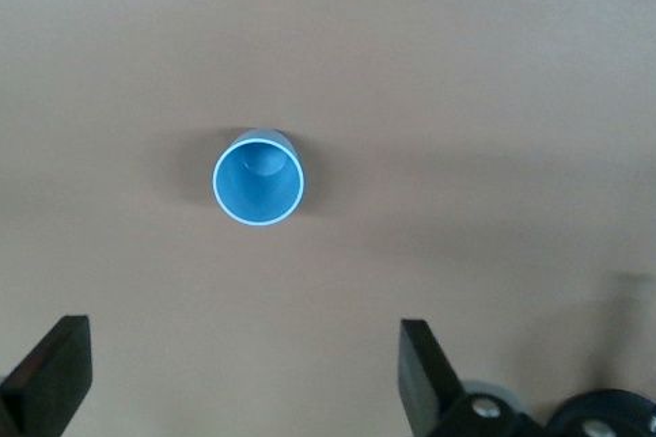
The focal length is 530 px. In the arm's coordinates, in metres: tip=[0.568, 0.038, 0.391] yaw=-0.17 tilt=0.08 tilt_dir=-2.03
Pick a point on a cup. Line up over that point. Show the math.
Cup: pixel (258, 179)
Spot straight below the gripper: (276, 140)
Error right in the image ≈ -0.021 m
Error up in the image ≈ -0.053 m
Image right, in the arm's axes = (cos(yaw), sin(yaw)) = (cos(-0.17), sin(-0.17)) = (0.986, -0.169)
Image up, in the arm's axes = (-sin(yaw), cos(yaw)) = (0.169, 0.986)
Move = error right · image right + error up · image up = -0.021 · (0.986, -0.169) + (-0.053) · (0.169, 0.986) = (-0.030, -0.049) m
Target = tip + move = (0.568, 0.038) + (-0.030, -0.049) = (0.538, -0.011) m
Distance to move = √((-0.030)² + (-0.049)²) = 0.057 m
Already lined up (within 0.02 m)? 0.057 ≥ 0.02, so no
